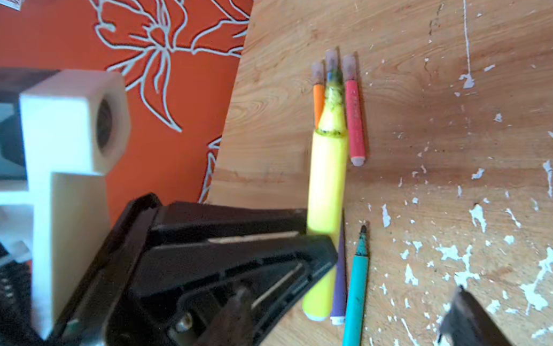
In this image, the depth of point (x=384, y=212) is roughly 0.343 m.
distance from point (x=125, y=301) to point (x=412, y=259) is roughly 0.227 m
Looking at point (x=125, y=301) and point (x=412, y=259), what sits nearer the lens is point (x=125, y=301).
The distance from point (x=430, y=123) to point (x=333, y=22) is 0.249 m.
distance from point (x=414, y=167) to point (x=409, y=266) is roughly 0.080 m
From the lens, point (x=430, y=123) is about 0.308 m away.
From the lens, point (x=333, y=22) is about 0.488 m away.
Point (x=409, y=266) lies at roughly 0.308 m from the camera.
